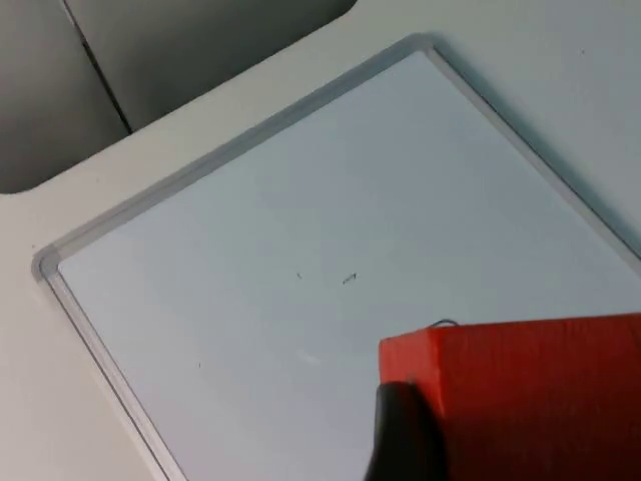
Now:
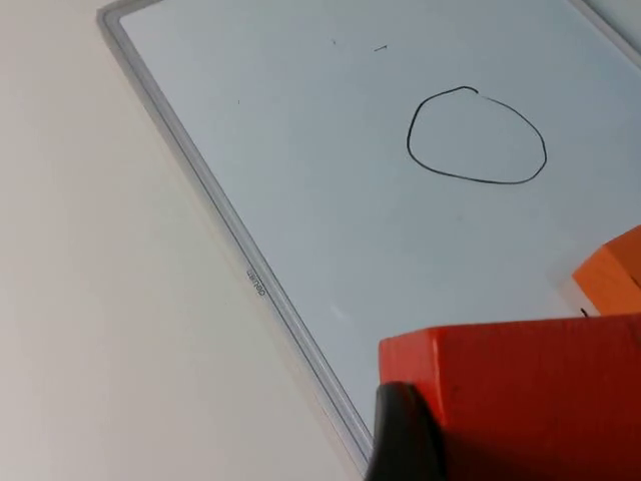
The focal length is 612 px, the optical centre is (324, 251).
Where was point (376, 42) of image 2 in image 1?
[346, 275]
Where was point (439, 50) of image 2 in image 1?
[415, 279]
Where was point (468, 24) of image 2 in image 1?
[444, 238]
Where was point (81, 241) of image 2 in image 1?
out of view
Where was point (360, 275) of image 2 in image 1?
out of view
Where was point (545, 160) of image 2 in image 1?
hidden
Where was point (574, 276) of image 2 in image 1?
out of view
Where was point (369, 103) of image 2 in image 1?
[345, 361]
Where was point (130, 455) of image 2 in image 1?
out of view
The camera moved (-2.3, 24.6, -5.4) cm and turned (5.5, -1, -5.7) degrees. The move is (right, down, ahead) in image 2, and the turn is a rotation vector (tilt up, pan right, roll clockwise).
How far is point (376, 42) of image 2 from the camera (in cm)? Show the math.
Match in image 1: (346, 275)
Lens distortion: small
With the camera's turn undone = (346, 275) rotated by (-5.5, 1, 5.7) degrees = (351, 337)
Parallax in y = 337 − 42 = 295 px
Pixels from centre = 337 − 251 = 86 px
Depth = (focal length × move down − pixels from centre × move ahead) / parallax = (612 × 24.6 − 86 × (-5.4)) / 295 = (15055.2 − (-464.4)) / 295 = 15519.6 / 295 = 52.6 cm
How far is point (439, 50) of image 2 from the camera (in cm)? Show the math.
Match in image 1: (415, 279)
Lens distortion: small
With the camera's turn undone = (415, 279) rotated by (-5.5, 1, 5.7) degrees = (421, 348)
Parallax in y = 348 − 50 = 298 px
Pixels from centre = 348 − 251 = 97 px
Depth = (focal length × move down − pixels from centre × move ahead) / parallax = (612 × 24.6 − 97 × (-5.4)) / 298 = (15055.2 − (-523.8)) / 298 = 15579 / 298 = 52.3 cm
